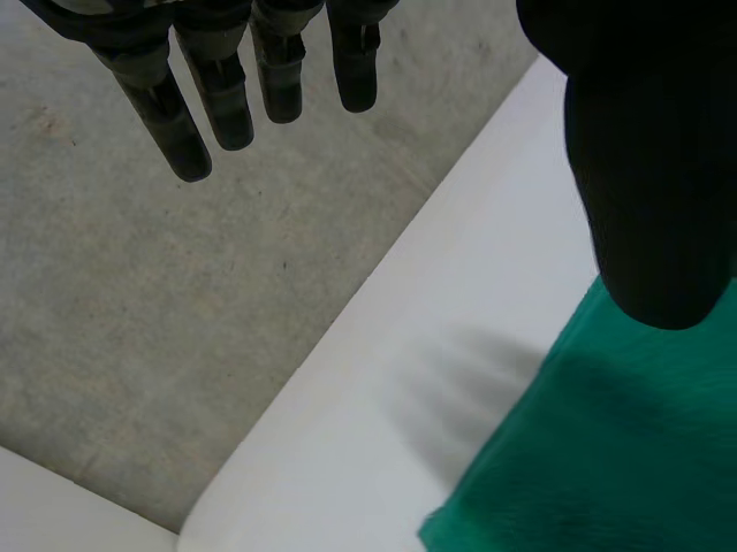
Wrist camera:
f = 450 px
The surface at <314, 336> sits sixty-one centimetres from the camera.
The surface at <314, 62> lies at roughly fifty-eight centimetres from the camera.
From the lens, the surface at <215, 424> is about fifty-nine centimetres away.
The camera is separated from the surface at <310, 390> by fifty-one centimetres.
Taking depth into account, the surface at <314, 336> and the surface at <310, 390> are eleven centimetres apart.
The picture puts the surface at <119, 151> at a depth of fifty-two centimetres.
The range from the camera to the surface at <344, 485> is thirty-three centimetres.
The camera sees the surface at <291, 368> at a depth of sixty-one centimetres.
